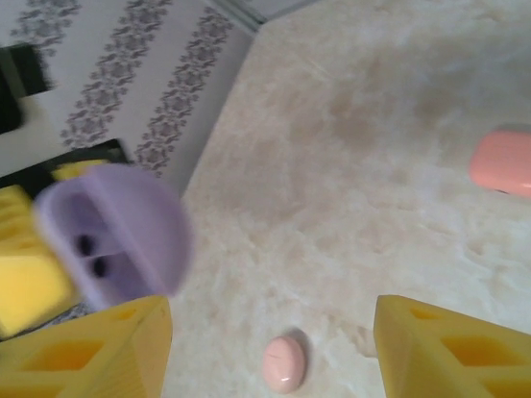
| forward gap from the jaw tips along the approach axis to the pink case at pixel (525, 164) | 16 centimeters |
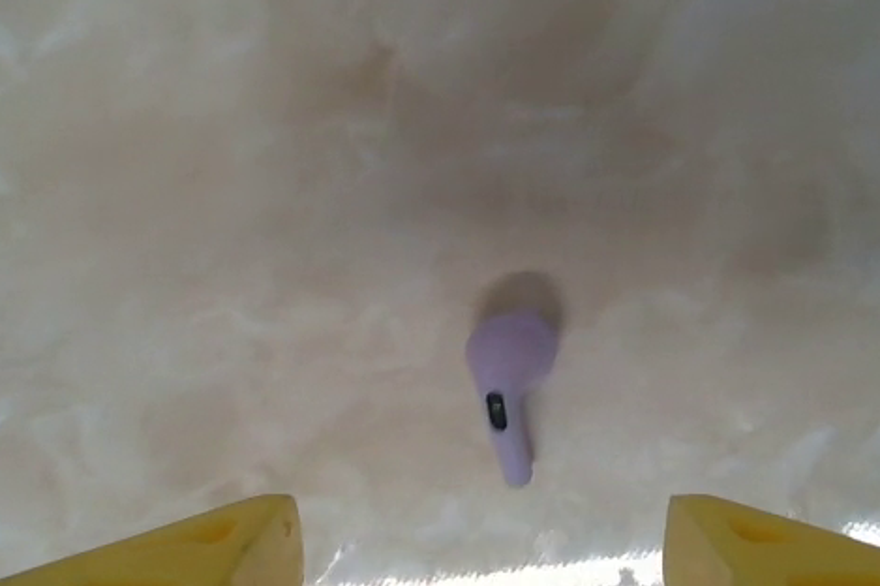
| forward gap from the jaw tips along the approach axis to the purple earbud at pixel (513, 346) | 4 centimeters |
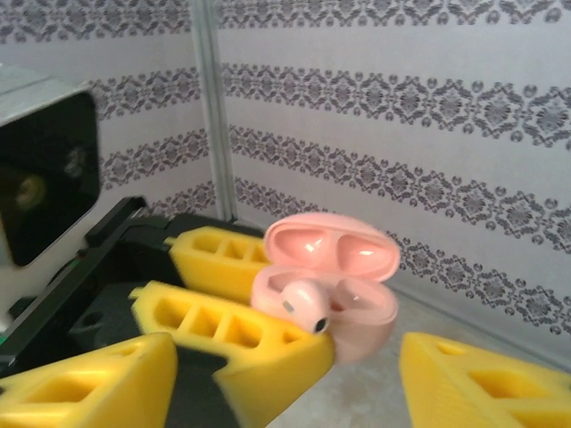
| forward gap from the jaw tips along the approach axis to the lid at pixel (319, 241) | 4 centimeters |
